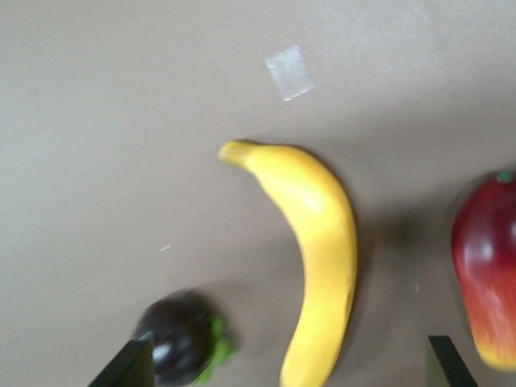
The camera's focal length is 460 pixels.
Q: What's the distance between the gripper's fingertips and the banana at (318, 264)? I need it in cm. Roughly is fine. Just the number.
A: 13
